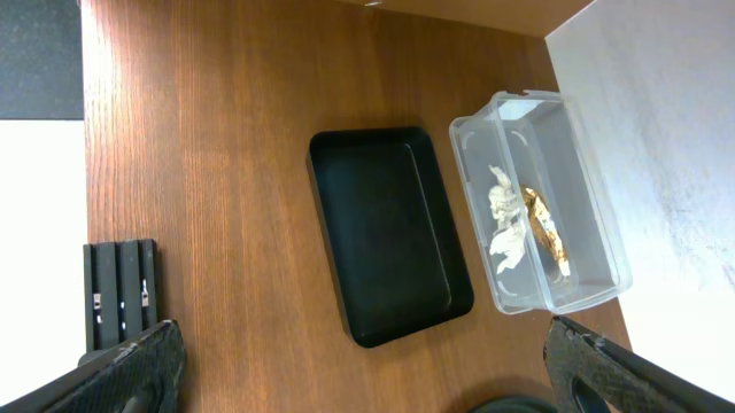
### Would the gripper still be short of the black tray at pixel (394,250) after advancing 200 mm in the direction it points? Answer yes or no.
yes

### How much lateral travel brings the tool tip in line with the black tray in mm?
About 35 mm to the right, I think.

